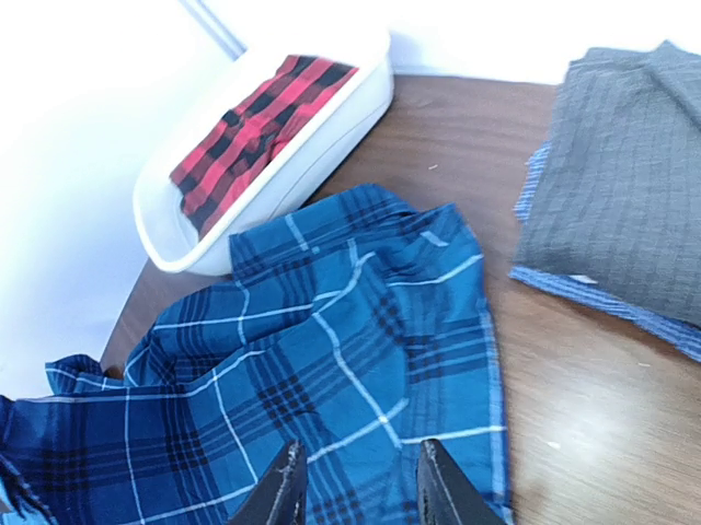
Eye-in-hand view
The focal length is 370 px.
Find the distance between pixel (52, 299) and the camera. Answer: approx. 17.3 in
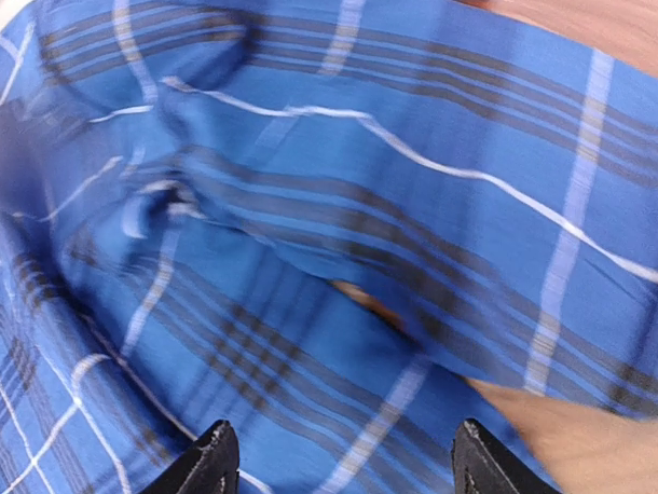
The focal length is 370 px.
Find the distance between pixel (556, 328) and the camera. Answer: approx. 4.8 in
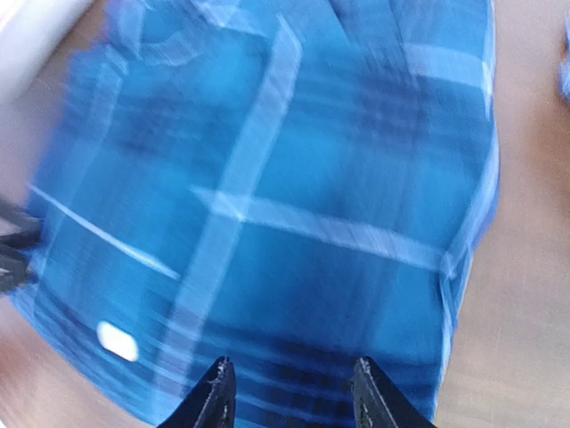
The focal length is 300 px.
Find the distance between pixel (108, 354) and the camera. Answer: approx. 5.4 in
